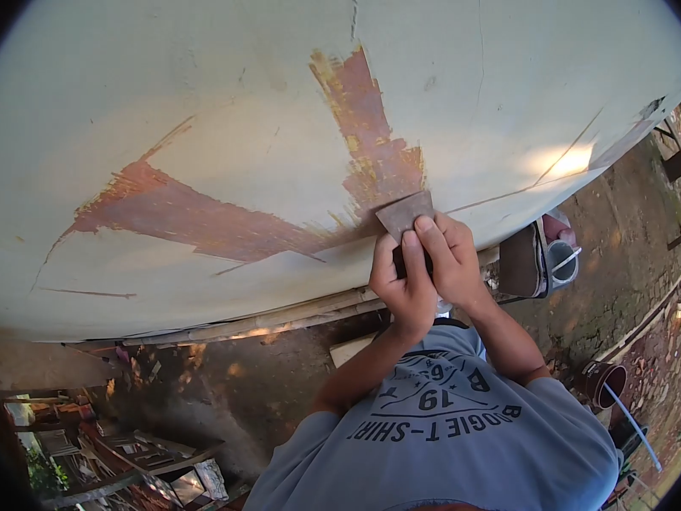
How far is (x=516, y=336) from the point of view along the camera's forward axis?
0.296 m

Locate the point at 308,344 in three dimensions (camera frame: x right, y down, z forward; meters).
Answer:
(-0.227, 0.626, 1.775)

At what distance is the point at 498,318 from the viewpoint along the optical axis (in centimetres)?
28.6

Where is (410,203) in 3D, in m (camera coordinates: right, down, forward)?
(0.068, -0.051, 0.247)

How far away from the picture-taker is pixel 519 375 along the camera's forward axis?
0.984ft

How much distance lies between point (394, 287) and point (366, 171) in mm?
139

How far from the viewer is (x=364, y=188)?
20.9 centimetres

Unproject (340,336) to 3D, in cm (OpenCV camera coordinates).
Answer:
(-0.4, 55.8, 175.9)

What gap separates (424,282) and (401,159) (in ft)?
0.448

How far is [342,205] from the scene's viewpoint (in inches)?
9.24

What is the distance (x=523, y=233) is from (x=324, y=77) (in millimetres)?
934

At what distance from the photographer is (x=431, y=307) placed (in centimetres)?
27.7

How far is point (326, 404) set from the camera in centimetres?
39.8

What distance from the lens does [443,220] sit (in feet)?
0.815

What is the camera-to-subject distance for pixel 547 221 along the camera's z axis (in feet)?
3.210
